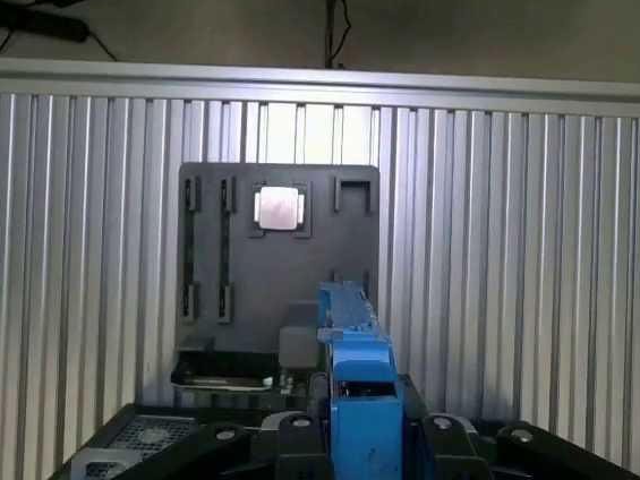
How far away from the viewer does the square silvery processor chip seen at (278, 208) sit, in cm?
44.5 cm
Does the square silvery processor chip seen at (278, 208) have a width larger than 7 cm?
no
